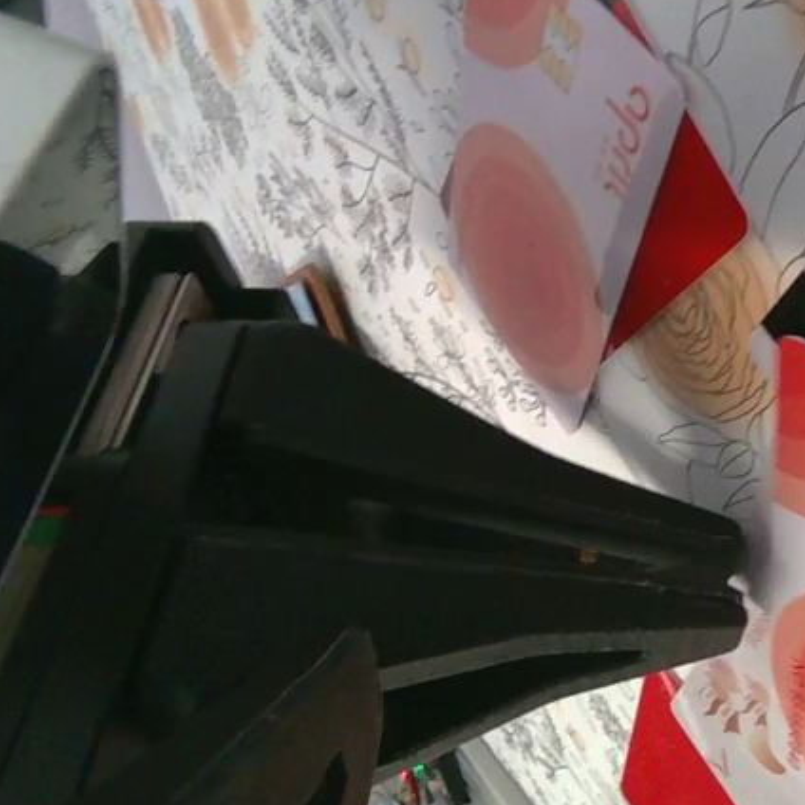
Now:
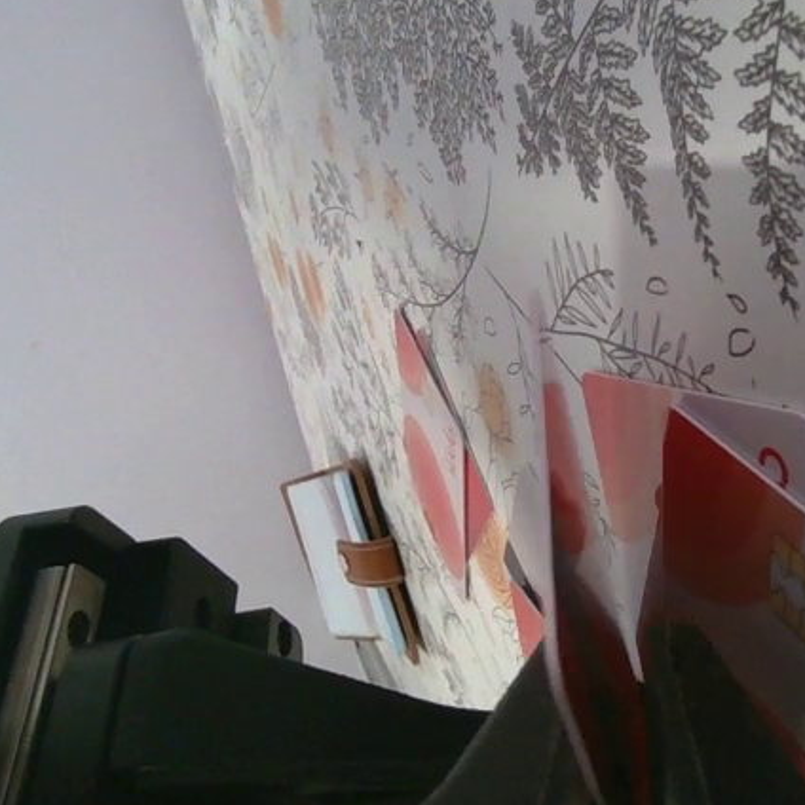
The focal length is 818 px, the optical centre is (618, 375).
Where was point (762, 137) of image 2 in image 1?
out of view
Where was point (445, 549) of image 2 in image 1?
[535, 351]
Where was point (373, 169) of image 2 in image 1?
out of view
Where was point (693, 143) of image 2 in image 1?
out of view
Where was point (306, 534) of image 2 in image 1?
hidden
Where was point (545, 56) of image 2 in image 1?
out of view
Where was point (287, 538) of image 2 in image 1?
hidden
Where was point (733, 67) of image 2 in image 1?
out of view
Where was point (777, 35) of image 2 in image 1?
out of view
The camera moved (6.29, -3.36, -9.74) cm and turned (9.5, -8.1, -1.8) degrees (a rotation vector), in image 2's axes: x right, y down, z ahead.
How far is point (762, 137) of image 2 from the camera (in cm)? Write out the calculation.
In image 1: out of view, so can't triangulate
Depth by eye ≈ 7.4 cm
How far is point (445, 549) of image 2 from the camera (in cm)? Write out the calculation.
In image 1: (535, 351)
Lens distortion: small
With the camera's turn undone = (535, 351) rotated by (-9.5, 8.1, 1.8) degrees = (650, 487)
Parallax in x = 650 - 445 = 205 px
Pixels from centre = 650 - 618 = 32 px
Depth = (focal length × move right - pixels from centre × move ahead) / parallax = (818 × 6.29 - 32 × (-9.74)) / 205 = (5145.22 - (-311.68)) / 205 = 5456.9 / 205 = 26.6 cm
